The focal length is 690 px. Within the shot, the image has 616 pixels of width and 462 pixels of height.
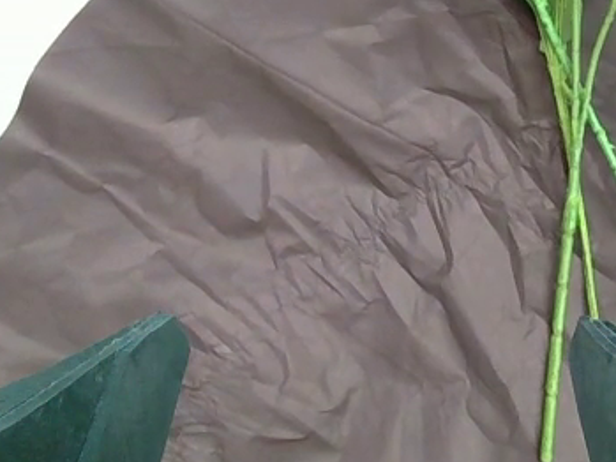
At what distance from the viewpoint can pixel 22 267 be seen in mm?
314

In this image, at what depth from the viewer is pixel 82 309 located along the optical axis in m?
0.315

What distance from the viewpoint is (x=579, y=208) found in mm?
368

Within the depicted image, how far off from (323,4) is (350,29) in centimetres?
1.9

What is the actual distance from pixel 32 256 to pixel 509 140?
243 mm

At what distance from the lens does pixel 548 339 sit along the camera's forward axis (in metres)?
0.349

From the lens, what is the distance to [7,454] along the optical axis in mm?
88

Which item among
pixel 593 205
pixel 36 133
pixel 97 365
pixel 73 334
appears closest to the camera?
pixel 97 365

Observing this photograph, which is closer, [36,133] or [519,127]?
[36,133]

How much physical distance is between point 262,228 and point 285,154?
1.53 inches

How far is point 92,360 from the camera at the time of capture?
117 millimetres

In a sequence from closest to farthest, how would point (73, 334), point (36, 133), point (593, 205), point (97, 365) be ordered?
point (97, 365)
point (73, 334)
point (36, 133)
point (593, 205)

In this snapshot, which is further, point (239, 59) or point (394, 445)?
point (239, 59)

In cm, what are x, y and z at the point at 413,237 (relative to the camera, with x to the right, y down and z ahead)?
(5.4, 0.3, 35.0)

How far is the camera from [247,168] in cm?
34.1

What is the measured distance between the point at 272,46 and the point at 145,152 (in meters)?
0.087

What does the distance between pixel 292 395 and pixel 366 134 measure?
0.137m

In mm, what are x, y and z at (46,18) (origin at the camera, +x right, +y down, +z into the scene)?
(-124, -102, 355)

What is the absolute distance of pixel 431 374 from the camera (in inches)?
13.22

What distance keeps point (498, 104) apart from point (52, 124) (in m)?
0.226

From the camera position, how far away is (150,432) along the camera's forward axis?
134mm

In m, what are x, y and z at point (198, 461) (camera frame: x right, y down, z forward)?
(-0.047, 0.101, 0.311)

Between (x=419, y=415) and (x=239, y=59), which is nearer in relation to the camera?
(x=419, y=415)
